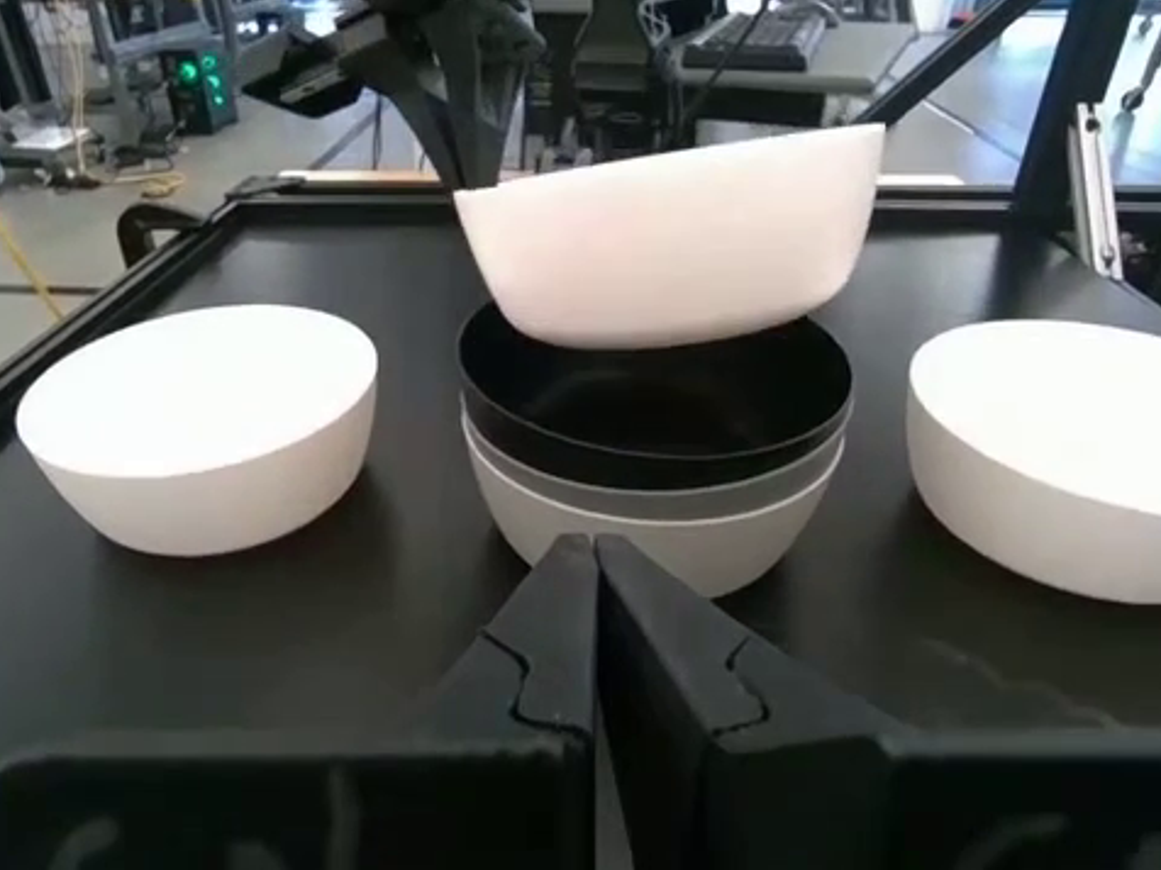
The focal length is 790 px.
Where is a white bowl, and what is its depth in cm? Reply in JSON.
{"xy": [198, 422], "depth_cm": 42.7}
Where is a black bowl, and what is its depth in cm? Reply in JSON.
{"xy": [686, 417], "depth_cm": 37.8}
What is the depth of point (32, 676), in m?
0.302
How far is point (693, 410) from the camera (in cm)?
37.9
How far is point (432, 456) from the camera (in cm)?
41.6
